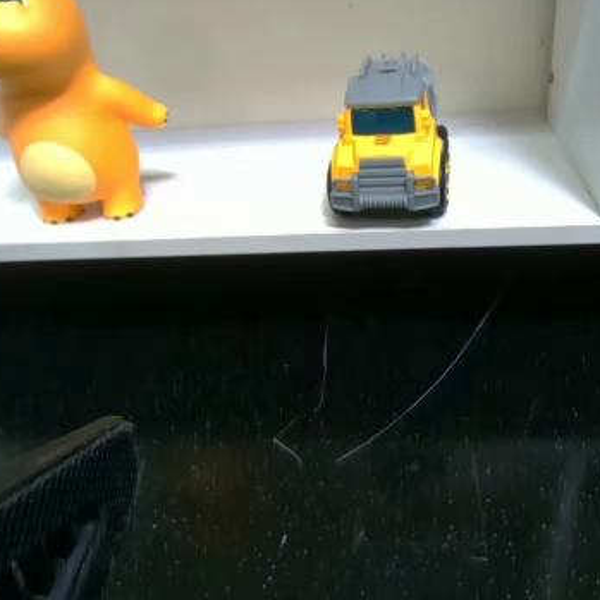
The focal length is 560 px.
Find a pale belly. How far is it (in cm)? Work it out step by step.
Position in the image: (55, 171)
Endpoints: (19, 171), (93, 171)
Size in pixels = 93 - 19 = 74 px
Physical size ~ 4.0 cm
Depth = focal length * physical size / size in pixels = 560 * 4.0 / 74 = 30.3 cm
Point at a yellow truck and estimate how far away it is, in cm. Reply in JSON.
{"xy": [392, 164], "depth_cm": 26.9}
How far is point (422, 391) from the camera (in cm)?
32.5
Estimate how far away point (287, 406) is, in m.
0.323
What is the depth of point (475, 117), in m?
0.434
